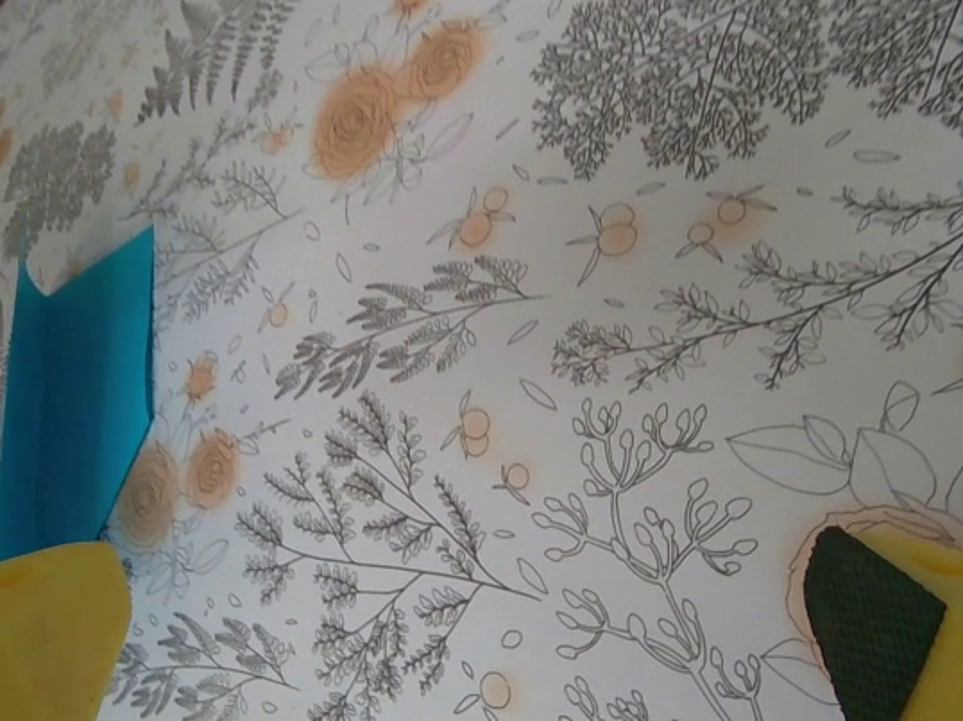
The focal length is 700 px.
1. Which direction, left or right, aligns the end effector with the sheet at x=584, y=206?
That's right.
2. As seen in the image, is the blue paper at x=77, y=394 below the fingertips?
No.
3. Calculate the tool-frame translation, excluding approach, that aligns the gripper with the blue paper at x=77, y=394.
You'd move 18.3 centimeters left and 10.7 centimeters down.
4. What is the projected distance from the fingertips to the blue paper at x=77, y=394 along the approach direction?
The blue paper at x=77, y=394: 21.2 centimeters.
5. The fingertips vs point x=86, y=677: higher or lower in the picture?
The fingertips are higher in the picture.
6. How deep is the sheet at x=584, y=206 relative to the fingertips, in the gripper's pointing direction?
Around 12.2 centimeters to go.
